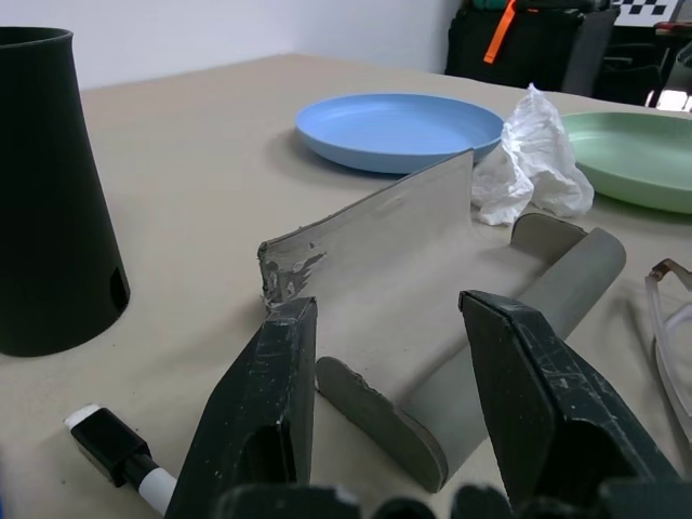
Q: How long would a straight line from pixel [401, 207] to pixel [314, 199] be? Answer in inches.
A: 4.3 in
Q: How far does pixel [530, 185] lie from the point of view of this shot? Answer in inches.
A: 9.9 in
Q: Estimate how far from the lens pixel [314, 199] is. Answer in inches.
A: 11.5 in
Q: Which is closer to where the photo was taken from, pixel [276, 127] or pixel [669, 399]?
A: pixel [669, 399]
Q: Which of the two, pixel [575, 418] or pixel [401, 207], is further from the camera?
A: pixel [401, 207]
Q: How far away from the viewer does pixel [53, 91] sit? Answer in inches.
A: 5.6 in
